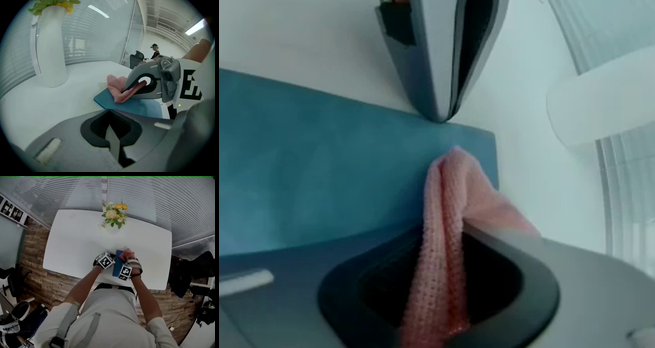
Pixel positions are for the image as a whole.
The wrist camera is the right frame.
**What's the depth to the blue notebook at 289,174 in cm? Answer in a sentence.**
The camera is 8.3cm from the blue notebook at 289,174.

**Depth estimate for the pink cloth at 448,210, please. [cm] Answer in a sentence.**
That's 10.9cm.

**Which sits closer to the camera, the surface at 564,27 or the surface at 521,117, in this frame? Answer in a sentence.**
The surface at 521,117 is closer.

